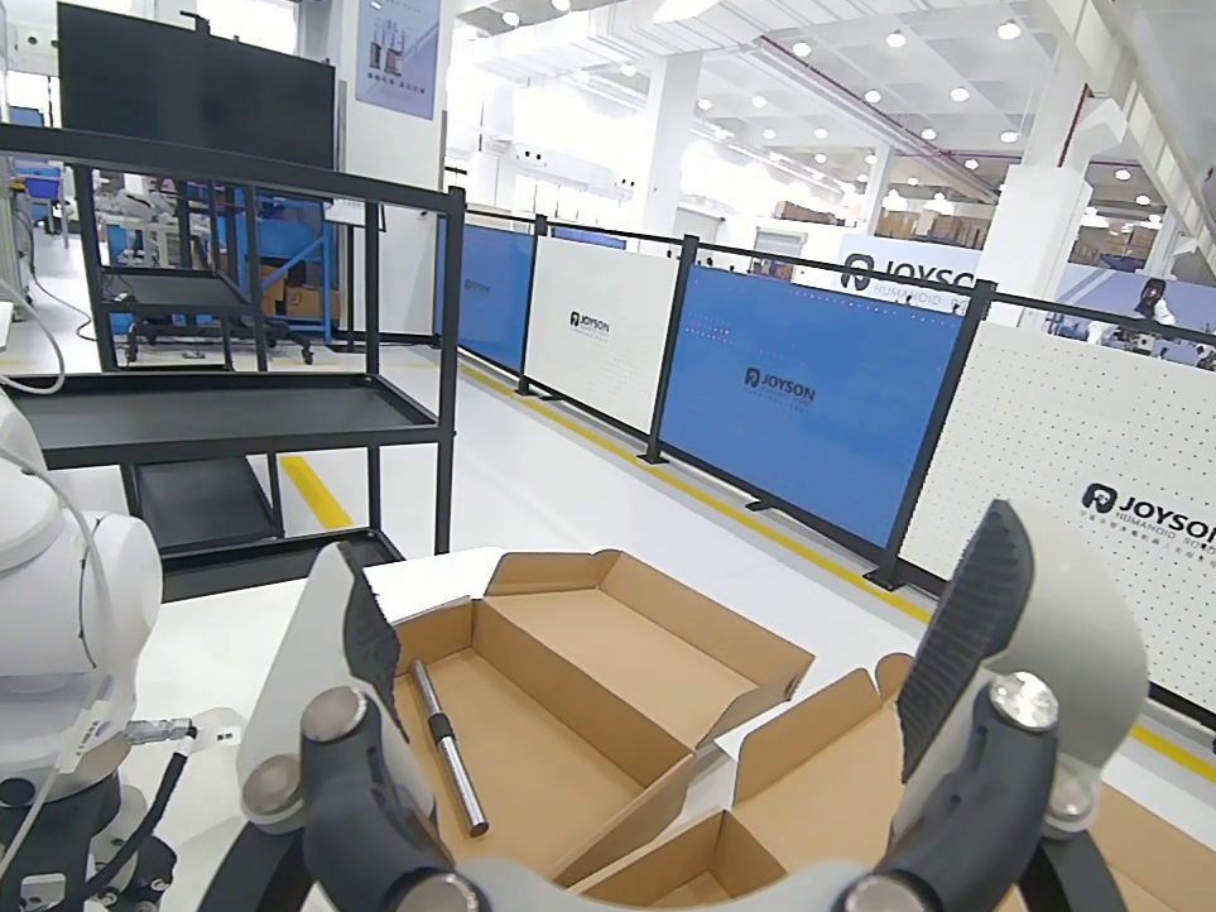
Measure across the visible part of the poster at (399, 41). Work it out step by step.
True span ~ 32.9 cm
Opposite edges: (357, 39), (438, 43)
Apparent span = sqrt((438 - 357)**2 + (43 - 39)**2) = 81 px
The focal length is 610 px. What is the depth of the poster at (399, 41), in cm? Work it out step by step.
Distance from the camera = focal length * true span / apparent span = 610 * 32.9 / 81 = 247.8 cm
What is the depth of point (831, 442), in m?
2.21
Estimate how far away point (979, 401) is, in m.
1.80
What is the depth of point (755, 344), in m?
2.41
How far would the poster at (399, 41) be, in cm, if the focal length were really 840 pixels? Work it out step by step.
Distance from the camera = focal length * true span / apparent span = 840 * 32.9 / 81 = 341.2 cm
